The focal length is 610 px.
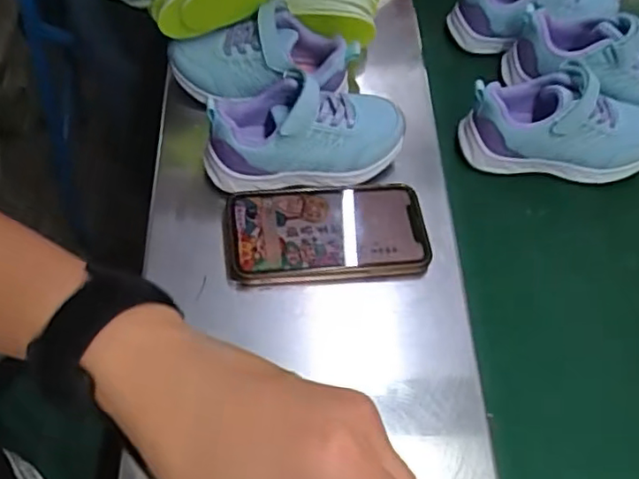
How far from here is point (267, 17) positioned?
19.85 inches

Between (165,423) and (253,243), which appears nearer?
(165,423)

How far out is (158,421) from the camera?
0.205 m

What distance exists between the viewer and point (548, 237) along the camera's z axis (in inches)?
21.42

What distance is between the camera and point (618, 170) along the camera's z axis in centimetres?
56.5

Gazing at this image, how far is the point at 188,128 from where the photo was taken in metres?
0.616

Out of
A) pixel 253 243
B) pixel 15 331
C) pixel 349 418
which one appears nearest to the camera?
pixel 349 418

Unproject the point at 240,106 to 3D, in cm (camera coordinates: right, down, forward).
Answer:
(-6.4, -10.7, 49.3)

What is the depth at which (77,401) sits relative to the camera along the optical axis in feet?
0.732

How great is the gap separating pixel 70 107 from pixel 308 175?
85.3cm

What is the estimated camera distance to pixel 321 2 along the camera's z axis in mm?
513

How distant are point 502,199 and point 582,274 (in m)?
0.097

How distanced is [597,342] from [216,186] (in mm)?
326

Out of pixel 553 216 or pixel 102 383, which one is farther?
pixel 553 216

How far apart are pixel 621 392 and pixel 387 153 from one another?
25.5cm

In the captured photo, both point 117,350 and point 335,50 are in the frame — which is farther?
point 335,50

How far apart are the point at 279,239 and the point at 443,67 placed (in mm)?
317

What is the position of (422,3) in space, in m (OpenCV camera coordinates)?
(0.113, -0.260, 0.684)

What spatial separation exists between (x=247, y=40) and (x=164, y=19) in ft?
0.227

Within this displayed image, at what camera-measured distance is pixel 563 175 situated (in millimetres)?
561

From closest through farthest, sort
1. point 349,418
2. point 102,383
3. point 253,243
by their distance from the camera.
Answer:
point 349,418 → point 102,383 → point 253,243

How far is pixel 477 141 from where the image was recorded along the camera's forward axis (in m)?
0.558

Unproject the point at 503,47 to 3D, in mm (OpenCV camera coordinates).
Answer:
(188, -197, 639)
